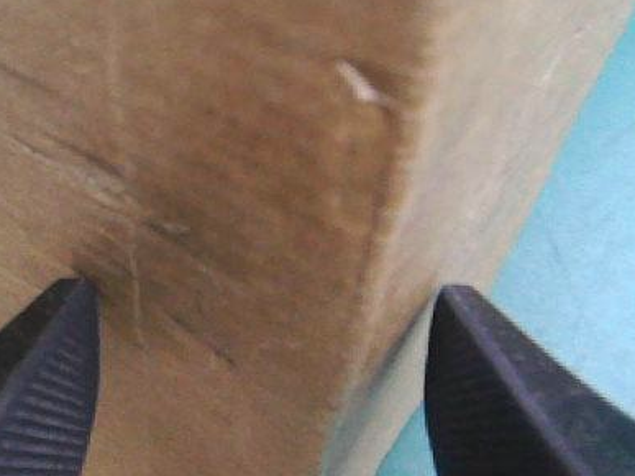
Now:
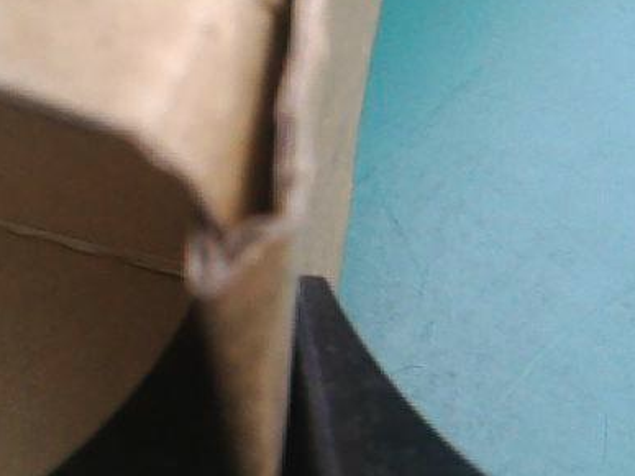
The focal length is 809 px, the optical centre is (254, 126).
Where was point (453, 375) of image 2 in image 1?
hidden
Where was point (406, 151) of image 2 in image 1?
[574, 178]
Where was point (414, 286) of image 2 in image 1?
[569, 316]
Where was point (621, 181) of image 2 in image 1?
out of view
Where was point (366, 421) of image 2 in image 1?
on the gripper
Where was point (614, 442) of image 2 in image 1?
out of view
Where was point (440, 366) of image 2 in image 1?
hidden
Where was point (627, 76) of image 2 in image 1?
out of view
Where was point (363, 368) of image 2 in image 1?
on the gripper
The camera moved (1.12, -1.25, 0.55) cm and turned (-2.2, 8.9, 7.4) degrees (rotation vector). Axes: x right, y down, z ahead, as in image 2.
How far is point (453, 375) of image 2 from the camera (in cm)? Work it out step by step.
Match in image 1: hidden, so can't triangulate
Depth ≈ 23.7 cm
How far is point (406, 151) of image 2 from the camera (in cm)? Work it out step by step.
Match in image 1: (574, 178)
Lens distortion: small
Without the rotation = (574, 178) rotated by (2.2, -8.9, -7.4) degrees = (438, 113)
Disparity in y = 113 - 151 = -38 px
Pixels from centre = 113 - 126 = -13 px
Depth = (focal length * move down - pixels from centre * move ahead) / disparity = (809 * (-1.25) - (-13) * 0.55) / (-38) = (-1011.25 - (-7.15)) / (-38) = -1004.1 / (-38) = 26.4 cm
